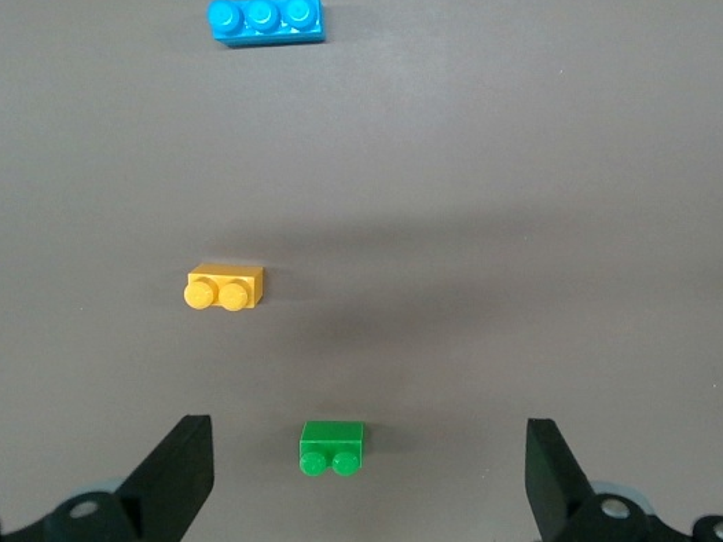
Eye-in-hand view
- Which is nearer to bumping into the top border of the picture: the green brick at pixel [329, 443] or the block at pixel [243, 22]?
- the block
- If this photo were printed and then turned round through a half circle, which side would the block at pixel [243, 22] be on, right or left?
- right
